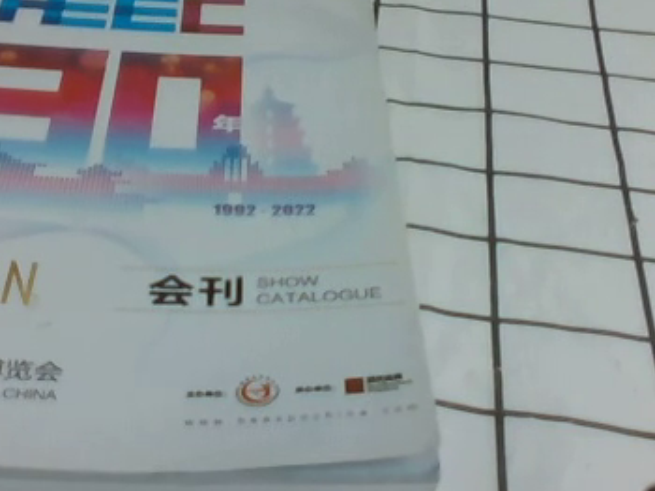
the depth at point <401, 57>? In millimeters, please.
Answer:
484 millimeters
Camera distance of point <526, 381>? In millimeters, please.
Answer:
346 millimeters
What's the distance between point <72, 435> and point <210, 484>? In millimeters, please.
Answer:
38 millimeters
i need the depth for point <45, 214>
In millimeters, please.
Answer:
361 millimeters
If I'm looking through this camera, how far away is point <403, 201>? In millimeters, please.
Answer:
406 millimeters
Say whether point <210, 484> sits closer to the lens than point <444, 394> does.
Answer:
yes
